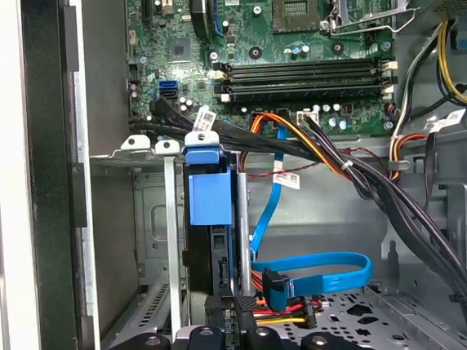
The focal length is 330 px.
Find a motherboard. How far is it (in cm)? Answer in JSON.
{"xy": [241, 51], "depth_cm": 30.1}
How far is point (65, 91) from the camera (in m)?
0.154
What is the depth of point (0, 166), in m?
0.338
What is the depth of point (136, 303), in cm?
28.0
